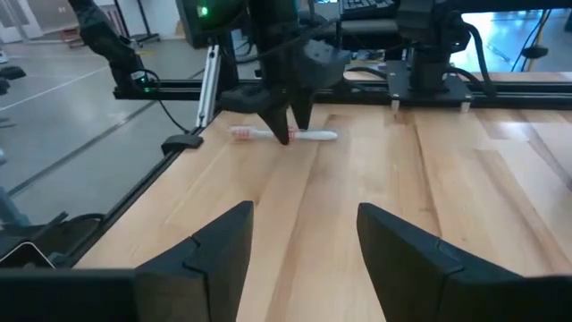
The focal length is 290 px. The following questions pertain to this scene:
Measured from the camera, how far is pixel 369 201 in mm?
313

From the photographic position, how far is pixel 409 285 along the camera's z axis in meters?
0.07

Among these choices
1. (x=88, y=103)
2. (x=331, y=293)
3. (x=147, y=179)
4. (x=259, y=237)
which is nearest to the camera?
(x=331, y=293)

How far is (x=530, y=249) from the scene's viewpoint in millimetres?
247

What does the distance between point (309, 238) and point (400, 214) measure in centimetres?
9.8

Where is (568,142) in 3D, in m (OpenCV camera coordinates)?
(0.368, -0.026, 0.371)

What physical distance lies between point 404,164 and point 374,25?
566mm

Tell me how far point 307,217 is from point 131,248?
6.97 inches

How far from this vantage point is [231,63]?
1.762ft

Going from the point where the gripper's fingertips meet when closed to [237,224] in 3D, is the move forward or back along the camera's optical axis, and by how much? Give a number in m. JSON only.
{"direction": "back", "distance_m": 0.027}

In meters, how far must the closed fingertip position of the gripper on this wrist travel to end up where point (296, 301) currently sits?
0.15

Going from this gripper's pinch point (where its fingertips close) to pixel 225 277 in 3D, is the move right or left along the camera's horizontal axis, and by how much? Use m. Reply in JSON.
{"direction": "left", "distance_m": 0.025}

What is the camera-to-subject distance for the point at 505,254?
24.6cm

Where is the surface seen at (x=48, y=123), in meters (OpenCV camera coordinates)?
(-2.106, -0.349, 2.572)

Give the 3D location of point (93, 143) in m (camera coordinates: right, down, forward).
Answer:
(-1.469, -0.149, 2.221)

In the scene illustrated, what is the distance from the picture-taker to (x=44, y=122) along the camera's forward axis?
101.47 inches

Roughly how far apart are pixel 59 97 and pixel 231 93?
3.66 metres

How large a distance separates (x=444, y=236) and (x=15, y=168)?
266.8cm

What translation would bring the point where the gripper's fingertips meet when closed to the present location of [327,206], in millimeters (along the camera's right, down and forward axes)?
(37, 28, 204)

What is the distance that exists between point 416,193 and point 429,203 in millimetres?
18

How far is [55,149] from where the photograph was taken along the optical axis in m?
2.18

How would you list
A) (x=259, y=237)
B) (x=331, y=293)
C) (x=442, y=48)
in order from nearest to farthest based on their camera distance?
(x=331, y=293), (x=259, y=237), (x=442, y=48)

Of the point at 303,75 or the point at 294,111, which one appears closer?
the point at 303,75

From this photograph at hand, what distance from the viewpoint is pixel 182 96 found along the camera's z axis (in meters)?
0.61

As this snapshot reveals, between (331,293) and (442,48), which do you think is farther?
(442,48)

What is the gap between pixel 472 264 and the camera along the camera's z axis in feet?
0.20

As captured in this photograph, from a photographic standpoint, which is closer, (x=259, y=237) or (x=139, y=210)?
(x=259, y=237)
